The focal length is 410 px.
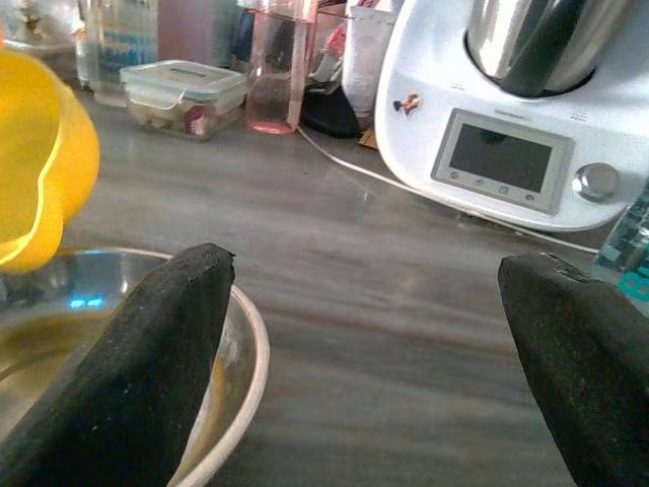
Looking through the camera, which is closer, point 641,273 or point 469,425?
point 469,425

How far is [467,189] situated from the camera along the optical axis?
0.402m

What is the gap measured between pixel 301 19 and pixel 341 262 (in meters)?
0.338

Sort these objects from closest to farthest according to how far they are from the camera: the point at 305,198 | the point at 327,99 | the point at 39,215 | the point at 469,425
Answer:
the point at 39,215
the point at 469,425
the point at 305,198
the point at 327,99

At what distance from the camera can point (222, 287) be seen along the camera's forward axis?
0.307 ft

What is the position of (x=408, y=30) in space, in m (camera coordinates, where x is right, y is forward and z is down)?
(0.094, 0.456, -0.231)

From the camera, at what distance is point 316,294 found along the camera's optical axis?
26.3 cm

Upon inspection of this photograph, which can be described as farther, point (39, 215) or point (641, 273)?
point (641, 273)

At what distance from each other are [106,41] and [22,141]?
35.2 centimetres

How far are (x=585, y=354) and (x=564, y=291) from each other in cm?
1.2

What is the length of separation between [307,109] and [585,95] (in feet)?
1.084

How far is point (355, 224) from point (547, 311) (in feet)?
0.923

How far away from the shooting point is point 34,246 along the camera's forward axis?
0.562 feet

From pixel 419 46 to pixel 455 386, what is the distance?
0.375m

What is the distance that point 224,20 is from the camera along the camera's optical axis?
24.74 inches

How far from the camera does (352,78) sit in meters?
0.590

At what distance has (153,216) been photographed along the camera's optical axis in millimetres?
306

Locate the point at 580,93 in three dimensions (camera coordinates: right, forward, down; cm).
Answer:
(26.4, 42.1, -14.9)

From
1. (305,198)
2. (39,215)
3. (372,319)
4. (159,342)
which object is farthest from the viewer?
(305,198)

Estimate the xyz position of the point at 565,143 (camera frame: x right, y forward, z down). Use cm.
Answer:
(23.9, 40.5, -9.4)

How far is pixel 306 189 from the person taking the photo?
40.5 cm

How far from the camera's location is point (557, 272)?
83mm
